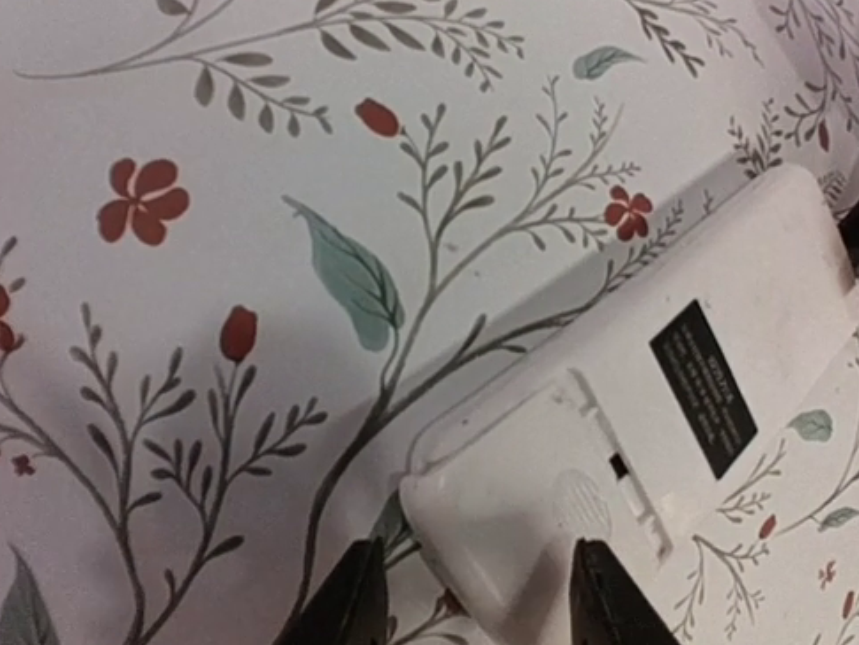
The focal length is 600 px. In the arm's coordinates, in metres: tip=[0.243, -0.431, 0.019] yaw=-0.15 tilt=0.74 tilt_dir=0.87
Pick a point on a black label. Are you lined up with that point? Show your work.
Black label: pixel (686, 348)
Where the gripper would land if it went straight down: (480, 571)
Gap right in the image ≈ 0.046 m
Gap up in the image ≈ 0.038 m
Image right, in the arm's axes = (cos(yaw), sin(yaw)) = (cos(-0.15), sin(-0.15)) = (0.989, -0.149)
Image up, in the arm's axes = (-sin(yaw), cos(yaw)) = (0.149, 0.989)
Move = gap right × image right + gap up × image up = 0.046 × (0.989, -0.149) + 0.038 × (0.149, 0.989) = (0.051, 0.031) m
Target = tip + move = (0.243, -0.431) + (0.051, 0.031) = (0.294, -0.400) m
Distance to move = √(0.051² + 0.031²) = 0.060 m
Lined up (within 0.02 m)? 0.060 ≥ 0.02, so no
